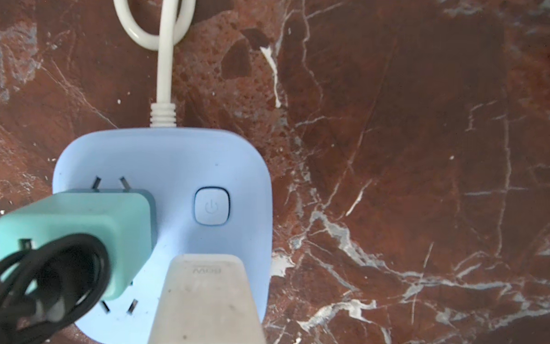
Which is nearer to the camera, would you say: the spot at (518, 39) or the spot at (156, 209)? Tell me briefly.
The spot at (156, 209) is closest.
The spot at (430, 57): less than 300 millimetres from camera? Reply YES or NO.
YES
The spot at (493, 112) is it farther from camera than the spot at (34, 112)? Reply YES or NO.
YES
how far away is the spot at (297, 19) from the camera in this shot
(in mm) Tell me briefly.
The camera is 157 millimetres from the spot at (297, 19).
